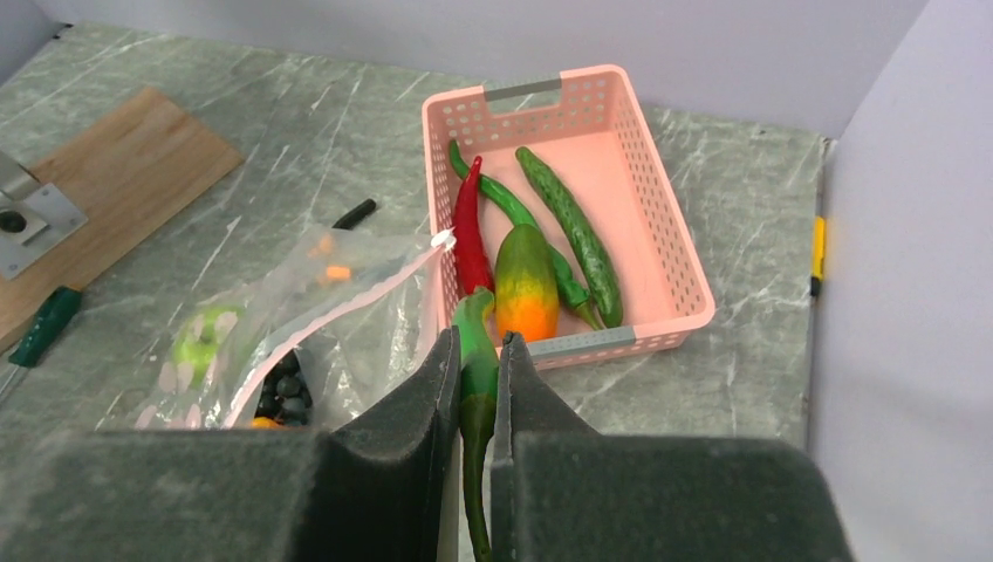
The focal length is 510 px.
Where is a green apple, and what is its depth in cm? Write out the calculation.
Position in the image: (205, 330)
Edge pixels: (179, 375), (219, 306)
Apparent span = sqrt((219 - 179)**2 + (375 - 306)**2) = 80 px
True span ~ 6.8 cm
Depth = focal length * true span / apparent span = 510 * 6.8 / 80 = 43.4 cm
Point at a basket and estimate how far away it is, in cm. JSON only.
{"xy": [584, 134], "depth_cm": 57.9}
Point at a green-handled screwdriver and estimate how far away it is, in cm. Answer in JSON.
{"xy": [60, 307], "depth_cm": 51.6}
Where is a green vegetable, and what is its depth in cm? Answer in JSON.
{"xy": [546, 184], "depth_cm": 51.8}
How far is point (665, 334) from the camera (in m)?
0.377
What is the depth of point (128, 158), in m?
0.627
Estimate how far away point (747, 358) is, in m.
0.442
